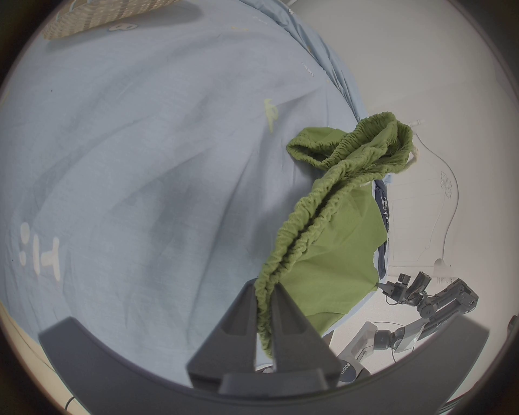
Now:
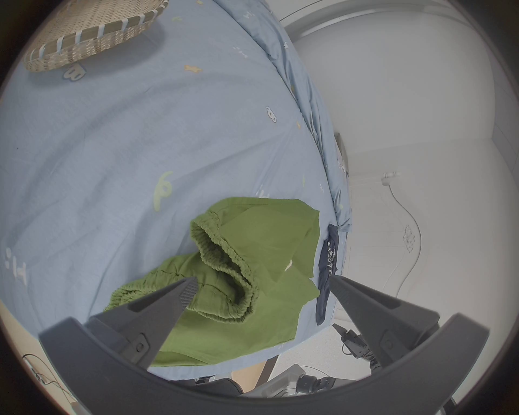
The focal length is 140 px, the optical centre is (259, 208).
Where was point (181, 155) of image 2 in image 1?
[269, 89]
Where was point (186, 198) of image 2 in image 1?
[286, 127]
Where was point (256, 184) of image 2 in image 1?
[324, 125]
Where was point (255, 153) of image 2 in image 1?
[314, 99]
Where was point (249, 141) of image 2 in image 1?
[306, 88]
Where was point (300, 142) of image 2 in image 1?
[334, 95]
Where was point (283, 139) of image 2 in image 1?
[324, 90]
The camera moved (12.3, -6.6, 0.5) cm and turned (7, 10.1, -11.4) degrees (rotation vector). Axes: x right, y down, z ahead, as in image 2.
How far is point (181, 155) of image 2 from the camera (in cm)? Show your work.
Same point in image 1: (269, 89)
Lens distortion: too large to triangulate
Estimated depth ≈ 17.3 cm
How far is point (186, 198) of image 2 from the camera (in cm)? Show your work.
Same point in image 1: (286, 127)
Lens distortion: too large to triangulate
Estimated depth ≈ 17.8 cm
